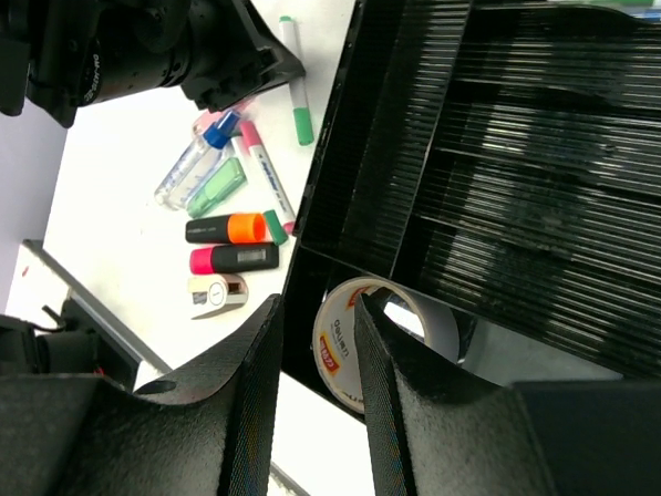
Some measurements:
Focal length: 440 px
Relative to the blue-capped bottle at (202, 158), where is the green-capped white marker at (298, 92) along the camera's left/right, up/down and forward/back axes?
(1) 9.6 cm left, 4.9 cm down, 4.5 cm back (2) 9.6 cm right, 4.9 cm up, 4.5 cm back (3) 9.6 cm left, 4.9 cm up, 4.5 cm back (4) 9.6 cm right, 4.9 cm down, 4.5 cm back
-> (2)
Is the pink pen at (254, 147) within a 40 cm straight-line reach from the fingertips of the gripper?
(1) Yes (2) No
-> (1)
